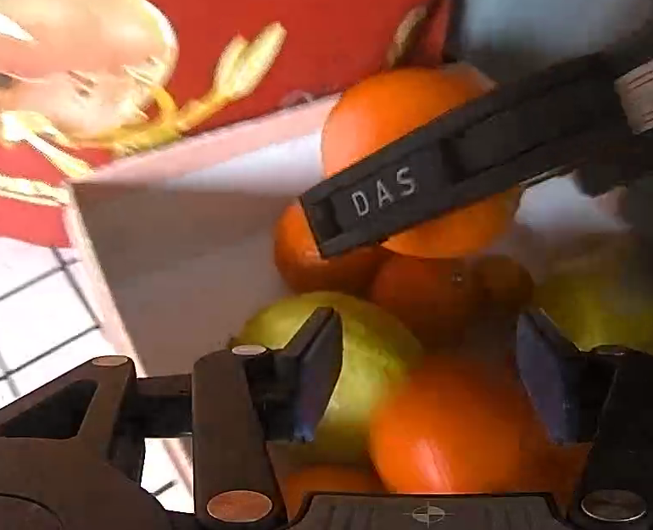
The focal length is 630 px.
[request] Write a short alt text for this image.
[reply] Black gripper jaws over a box of orange and green fruit.
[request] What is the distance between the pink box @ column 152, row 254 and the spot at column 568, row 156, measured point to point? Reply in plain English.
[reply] Roughly 184 millimetres in a straight line.
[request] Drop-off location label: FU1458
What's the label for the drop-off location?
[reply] The drop-off location label is FU1458.
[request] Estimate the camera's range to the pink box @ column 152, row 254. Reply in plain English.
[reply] Close to 261 millimetres.
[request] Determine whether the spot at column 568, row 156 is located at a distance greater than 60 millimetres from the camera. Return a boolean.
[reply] True
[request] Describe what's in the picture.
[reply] A black gripper marked DAS reaches over an open box holding orange and yellow-green fruit, with a red surface with a cartoon print and some white tiles beyond it.
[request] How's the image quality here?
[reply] Fairly soft, a bit blurry
